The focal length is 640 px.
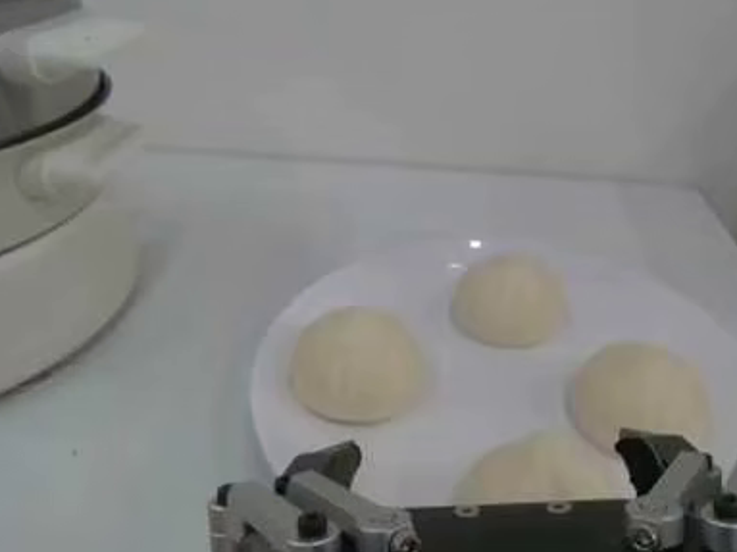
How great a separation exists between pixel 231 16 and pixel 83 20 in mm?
301

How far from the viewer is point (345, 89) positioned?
28.15 inches

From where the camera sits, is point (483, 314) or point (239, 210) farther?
point (239, 210)

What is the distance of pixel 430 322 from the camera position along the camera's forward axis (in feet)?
1.555

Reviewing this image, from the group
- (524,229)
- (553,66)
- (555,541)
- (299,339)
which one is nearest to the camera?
(555,541)

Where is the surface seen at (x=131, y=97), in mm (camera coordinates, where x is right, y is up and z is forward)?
(-252, 193, 738)

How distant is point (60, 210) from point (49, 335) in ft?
0.274

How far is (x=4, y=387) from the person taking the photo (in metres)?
0.420

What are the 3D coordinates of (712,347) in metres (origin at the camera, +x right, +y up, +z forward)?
(0.238, -0.049, 0.411)

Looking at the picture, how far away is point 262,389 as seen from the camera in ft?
1.284

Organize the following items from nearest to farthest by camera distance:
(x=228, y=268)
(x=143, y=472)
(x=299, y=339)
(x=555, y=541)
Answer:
(x=555, y=541), (x=143, y=472), (x=299, y=339), (x=228, y=268)

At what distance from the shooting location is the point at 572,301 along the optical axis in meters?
0.494

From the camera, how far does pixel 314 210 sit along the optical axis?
2.133 ft

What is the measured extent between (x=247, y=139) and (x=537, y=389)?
0.483 m

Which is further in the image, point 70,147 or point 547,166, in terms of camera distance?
point 547,166

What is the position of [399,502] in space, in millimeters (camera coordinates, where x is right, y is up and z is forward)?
(17, -118, 330)

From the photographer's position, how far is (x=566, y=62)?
68.1cm

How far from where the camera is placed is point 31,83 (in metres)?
0.367

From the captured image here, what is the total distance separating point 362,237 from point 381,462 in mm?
281

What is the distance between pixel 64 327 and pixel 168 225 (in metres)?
0.197

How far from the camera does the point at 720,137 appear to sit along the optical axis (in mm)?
713

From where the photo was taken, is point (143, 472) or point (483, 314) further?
point (483, 314)

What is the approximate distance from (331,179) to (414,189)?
0.091 metres
